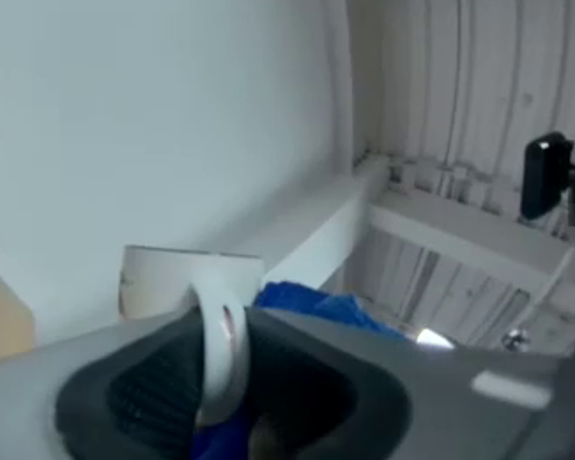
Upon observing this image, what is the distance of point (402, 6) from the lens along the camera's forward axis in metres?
1.225

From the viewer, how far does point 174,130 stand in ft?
2.762

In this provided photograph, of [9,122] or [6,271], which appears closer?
[9,122]

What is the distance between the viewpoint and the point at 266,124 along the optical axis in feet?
3.863

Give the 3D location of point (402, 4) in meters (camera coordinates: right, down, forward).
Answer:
(0.752, -1.227, 1.216)

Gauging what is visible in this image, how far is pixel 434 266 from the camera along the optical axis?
2302mm

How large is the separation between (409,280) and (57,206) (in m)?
2.761

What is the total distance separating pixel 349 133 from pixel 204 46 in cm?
105.7

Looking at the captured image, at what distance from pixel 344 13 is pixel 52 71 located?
1.343 metres

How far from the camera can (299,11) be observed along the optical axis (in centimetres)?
103.7

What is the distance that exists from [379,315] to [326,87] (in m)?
2.690

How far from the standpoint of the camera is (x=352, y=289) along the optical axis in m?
3.249

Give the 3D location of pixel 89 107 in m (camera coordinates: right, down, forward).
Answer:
(-0.574, -0.355, 0.584)

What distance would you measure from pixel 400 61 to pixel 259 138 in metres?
1.089

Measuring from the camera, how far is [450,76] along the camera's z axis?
136.7 cm

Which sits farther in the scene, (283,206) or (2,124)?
(283,206)

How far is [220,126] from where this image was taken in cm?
98.9

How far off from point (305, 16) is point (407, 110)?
941 mm

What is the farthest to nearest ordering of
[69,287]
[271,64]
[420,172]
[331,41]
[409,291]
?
[409,291]
[420,172]
[331,41]
[271,64]
[69,287]

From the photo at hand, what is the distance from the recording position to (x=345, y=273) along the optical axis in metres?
2.703

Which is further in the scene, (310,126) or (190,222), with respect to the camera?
(310,126)

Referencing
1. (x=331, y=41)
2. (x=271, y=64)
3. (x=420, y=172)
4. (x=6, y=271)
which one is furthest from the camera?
(x=420, y=172)

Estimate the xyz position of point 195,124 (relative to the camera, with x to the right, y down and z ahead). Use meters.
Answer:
(-0.333, -0.392, 0.899)
